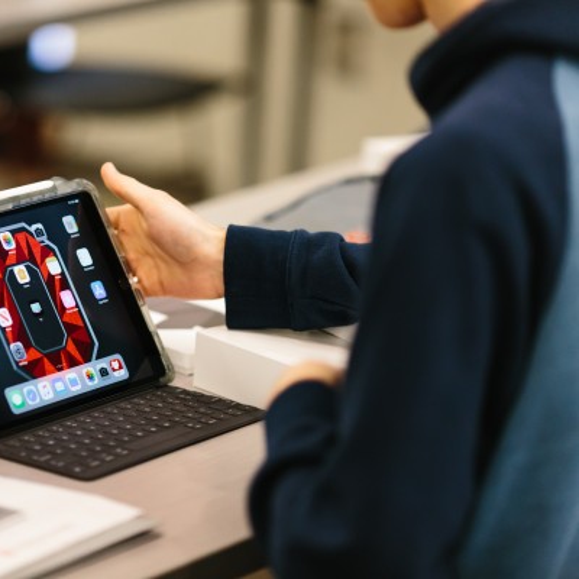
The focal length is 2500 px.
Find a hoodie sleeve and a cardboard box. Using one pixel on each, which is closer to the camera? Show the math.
Hoodie sleeve: at (410, 377), depth ≈ 163.4 cm
Cardboard box: at (256, 359), depth ≈ 205.5 cm
Depths: 163.4 < 205.5
Answer: hoodie sleeve
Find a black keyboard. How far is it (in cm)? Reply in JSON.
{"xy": [125, 433], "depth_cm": 199.2}
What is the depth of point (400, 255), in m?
1.635
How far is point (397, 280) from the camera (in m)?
1.637
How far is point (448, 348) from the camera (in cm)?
163.0
